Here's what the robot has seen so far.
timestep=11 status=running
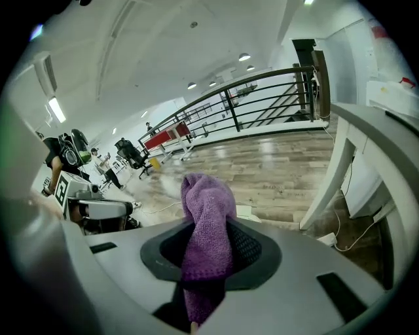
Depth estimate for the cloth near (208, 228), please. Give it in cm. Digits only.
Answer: 8
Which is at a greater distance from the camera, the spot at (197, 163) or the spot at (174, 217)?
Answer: spot at (197, 163)
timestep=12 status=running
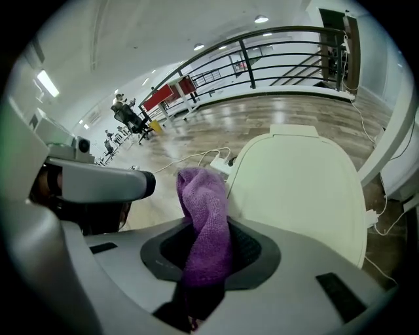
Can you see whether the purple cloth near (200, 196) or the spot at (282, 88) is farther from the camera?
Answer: spot at (282, 88)
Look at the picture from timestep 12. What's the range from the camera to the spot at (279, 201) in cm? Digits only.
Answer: 10
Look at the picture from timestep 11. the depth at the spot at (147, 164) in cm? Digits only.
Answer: 274
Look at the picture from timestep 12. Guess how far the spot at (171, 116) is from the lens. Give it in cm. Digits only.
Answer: 254
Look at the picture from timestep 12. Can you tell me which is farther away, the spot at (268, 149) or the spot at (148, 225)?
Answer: spot at (148, 225)
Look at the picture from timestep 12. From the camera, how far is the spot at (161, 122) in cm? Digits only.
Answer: 277
